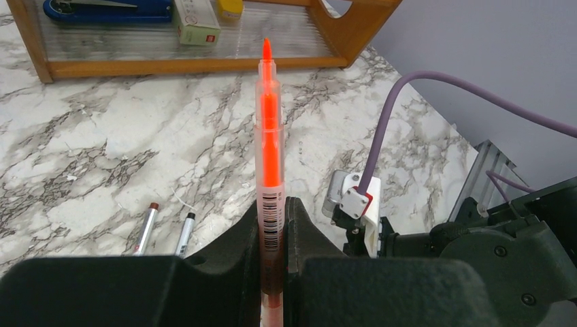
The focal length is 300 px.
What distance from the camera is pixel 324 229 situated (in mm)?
411

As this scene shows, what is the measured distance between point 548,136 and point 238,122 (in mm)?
641

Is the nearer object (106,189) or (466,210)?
(106,189)

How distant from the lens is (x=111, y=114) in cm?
36.1

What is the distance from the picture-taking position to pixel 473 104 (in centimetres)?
67.0

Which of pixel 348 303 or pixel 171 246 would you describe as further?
pixel 171 246

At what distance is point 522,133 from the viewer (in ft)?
2.10

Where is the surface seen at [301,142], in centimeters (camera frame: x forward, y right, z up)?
(46.6, 1.6, 4.0)

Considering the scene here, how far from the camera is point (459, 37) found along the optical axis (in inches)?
24.17

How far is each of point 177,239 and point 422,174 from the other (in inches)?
17.25

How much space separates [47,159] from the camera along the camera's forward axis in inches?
12.20

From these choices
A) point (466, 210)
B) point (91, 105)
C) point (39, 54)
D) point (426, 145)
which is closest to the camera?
point (39, 54)

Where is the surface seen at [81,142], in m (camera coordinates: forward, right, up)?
(0.332, -0.238, 0.028)

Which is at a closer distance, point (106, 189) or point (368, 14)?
point (106, 189)

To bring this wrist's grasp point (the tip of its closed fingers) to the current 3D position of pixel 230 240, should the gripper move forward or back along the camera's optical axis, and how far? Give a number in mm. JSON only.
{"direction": "back", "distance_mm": 60}

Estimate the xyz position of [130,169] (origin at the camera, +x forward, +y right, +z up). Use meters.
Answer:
(0.341, -0.187, -0.002)

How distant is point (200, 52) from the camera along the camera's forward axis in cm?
46.4

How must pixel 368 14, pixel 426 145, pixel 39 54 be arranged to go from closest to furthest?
pixel 39 54 < pixel 368 14 < pixel 426 145

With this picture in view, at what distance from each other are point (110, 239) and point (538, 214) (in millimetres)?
382

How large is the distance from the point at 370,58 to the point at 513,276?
0.59 metres

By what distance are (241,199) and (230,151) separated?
0.234 feet

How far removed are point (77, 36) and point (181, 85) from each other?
0.14 m

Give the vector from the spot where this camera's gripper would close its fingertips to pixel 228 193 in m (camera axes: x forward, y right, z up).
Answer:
(0.228, -0.072, -0.015)

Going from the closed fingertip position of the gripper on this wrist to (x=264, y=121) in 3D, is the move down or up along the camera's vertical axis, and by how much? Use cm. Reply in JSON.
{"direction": "up", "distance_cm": 3.2}

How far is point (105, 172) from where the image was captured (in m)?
0.33

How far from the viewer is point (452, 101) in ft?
2.27

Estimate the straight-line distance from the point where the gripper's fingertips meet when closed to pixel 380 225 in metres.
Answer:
0.17
